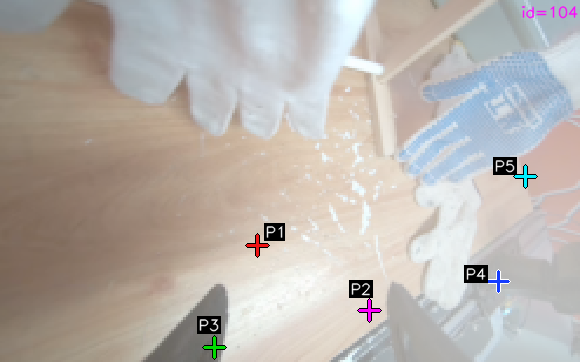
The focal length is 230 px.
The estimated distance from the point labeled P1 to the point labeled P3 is 12.0 cm.
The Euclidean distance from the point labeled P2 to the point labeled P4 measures 29.6 cm.
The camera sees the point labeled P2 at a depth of 25.5 cm.
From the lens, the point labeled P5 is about 56.3 cm away.
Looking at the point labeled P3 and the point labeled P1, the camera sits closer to the point labeled P3.
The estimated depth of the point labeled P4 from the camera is 37.4 cm.
